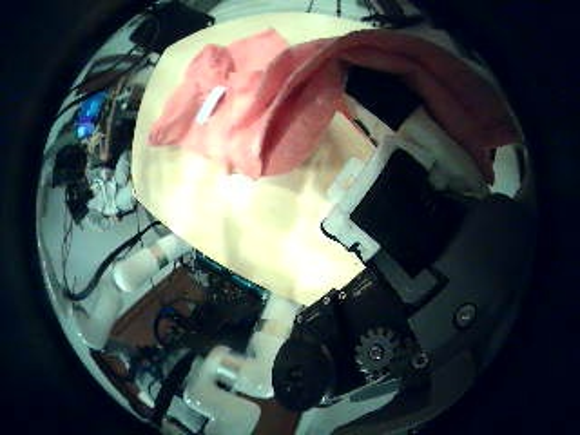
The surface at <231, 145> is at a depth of 23.8 centimeters.
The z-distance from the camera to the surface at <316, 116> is 19.5 centimeters.
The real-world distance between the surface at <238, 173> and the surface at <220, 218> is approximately 13.3 centimeters.
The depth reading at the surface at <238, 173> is 27.8 centimeters.
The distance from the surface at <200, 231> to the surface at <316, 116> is 41.6 centimeters.
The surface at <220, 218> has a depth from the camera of 33.4 centimeters.
